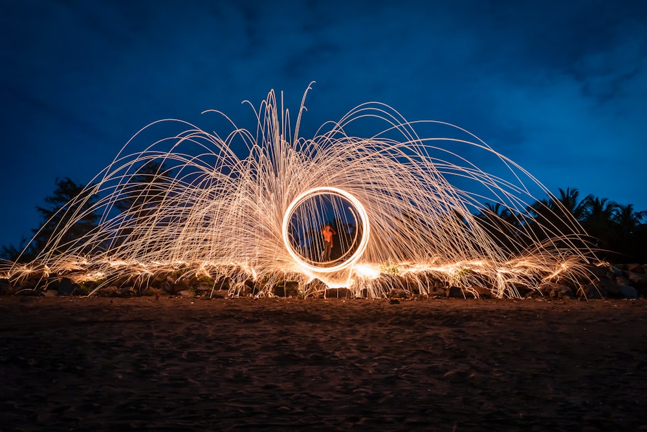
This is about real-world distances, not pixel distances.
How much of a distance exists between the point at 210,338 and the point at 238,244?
6.27 meters

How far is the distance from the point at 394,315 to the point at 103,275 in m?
7.46

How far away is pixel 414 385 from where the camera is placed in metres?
3.16

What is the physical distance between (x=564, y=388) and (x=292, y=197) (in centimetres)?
825

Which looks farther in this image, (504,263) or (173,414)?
(504,263)

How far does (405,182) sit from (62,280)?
750cm

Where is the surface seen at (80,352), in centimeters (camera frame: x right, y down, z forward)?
(-203, 114, 411)

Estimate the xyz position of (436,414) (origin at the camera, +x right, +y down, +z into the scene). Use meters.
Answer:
(0.59, 1.04, 2.58)

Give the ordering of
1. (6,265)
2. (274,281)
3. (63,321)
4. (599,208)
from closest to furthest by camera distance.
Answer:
(63,321), (274,281), (6,265), (599,208)

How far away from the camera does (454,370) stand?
140 inches

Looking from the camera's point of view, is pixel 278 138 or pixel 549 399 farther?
pixel 278 138

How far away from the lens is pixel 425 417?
253cm

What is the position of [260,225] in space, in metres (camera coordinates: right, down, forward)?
(-1.41, 0.22, 10.97)

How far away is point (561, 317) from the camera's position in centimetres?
661

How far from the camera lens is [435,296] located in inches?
392

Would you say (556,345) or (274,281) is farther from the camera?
(274,281)

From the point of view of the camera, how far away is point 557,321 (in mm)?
6191

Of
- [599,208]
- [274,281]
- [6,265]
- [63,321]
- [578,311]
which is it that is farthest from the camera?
[599,208]

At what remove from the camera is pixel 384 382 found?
3.21 metres

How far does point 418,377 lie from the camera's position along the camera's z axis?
3361 millimetres

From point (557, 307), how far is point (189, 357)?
6.37 metres

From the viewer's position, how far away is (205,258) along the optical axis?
459 inches

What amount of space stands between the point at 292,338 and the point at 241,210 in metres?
6.41
